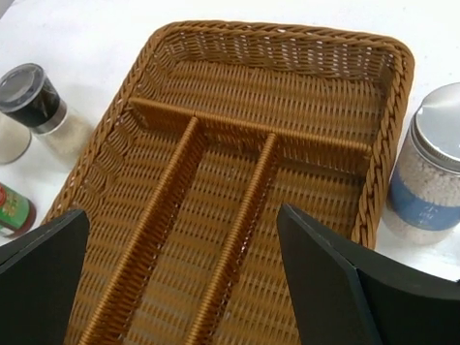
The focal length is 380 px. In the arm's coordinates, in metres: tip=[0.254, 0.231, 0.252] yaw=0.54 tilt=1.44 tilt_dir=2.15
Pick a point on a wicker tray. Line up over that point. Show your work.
Wicker tray: pixel (194, 99)
Going straight down, the gripper lands at: (265, 317)
Offset right in the picture ≈ -0.060 m
Offset up in the picture ≈ 0.256 m
Picture right, in the arm's axes = (cos(yaw), sin(yaw)) = (cos(0.54), sin(0.54)) = (0.858, 0.514)
Picture up, in the arm's axes = (-sin(yaw), cos(yaw)) = (-0.514, 0.858)
Move = offset right × picture right + offset up × picture up = -0.060 × (0.858, 0.514) + 0.256 × (-0.514, 0.858) = (-0.183, 0.189) m
Goal = tip + move = (0.254, 0.231) + (-0.183, 0.189) = (0.071, 0.420) m
Distance to move = √((-0.183)² + 0.189²) = 0.263 m
Already lined up (within 0.02 m)? 0.263 ≥ 0.02, so no
